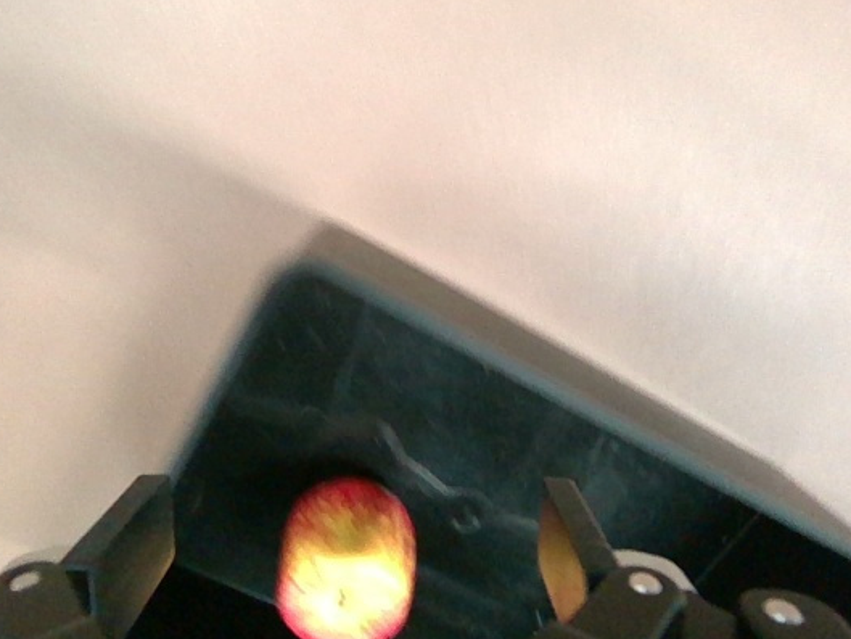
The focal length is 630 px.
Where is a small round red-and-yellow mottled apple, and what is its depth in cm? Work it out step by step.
Location: (345, 591)
Edge pixels: (282, 557), (414, 573)
Span in the image = sqrt((414 - 282)^2 + (573 - 557)^2) = 133 px
True span ≈ 6.3 cm
Distance = focal length * true span / span in the image = 630 * 6.3 / 133 = 29.8 cm
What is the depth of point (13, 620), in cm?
9.4
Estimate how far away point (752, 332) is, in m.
0.32
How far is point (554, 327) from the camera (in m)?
0.32
